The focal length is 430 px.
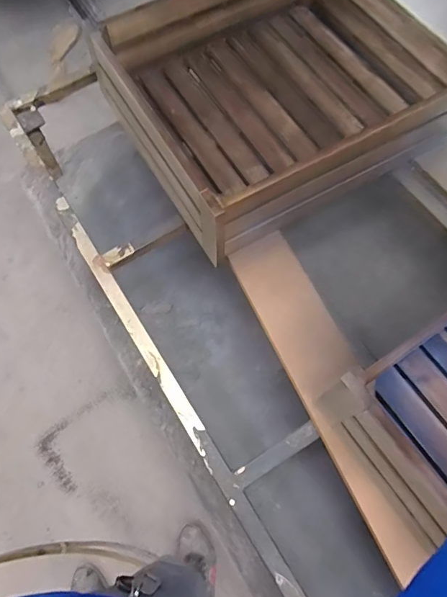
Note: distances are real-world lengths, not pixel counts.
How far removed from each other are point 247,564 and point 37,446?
0.785 meters

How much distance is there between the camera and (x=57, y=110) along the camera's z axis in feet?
5.192

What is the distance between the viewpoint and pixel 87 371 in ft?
4.585

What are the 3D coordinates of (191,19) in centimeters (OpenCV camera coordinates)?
(-7.2, -60.5, 94.1)

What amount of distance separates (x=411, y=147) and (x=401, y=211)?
20.4 cm

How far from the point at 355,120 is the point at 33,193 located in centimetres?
86.7

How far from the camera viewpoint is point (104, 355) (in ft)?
4.613

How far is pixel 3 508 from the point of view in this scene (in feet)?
4.072

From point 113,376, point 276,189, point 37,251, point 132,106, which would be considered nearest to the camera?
point 276,189

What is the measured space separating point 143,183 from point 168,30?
0.377 meters

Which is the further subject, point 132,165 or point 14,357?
point 14,357

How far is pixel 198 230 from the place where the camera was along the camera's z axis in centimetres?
81.1

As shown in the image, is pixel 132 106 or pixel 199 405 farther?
pixel 199 405

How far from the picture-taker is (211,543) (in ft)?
3.905

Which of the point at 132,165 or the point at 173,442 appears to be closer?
the point at 173,442

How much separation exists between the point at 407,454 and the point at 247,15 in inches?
38.42

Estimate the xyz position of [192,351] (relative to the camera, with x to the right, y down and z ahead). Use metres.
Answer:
(-0.074, 0.124, 1.010)

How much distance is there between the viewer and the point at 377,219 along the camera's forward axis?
1.071m

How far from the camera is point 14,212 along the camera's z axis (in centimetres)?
160.0

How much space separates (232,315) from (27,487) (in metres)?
0.833

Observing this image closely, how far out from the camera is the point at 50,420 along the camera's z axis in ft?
4.417

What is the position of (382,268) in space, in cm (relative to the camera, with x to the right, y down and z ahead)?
(39.1, -7.4, 108.3)

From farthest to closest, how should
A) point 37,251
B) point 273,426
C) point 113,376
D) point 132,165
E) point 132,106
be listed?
1. point 37,251
2. point 113,376
3. point 132,165
4. point 273,426
5. point 132,106
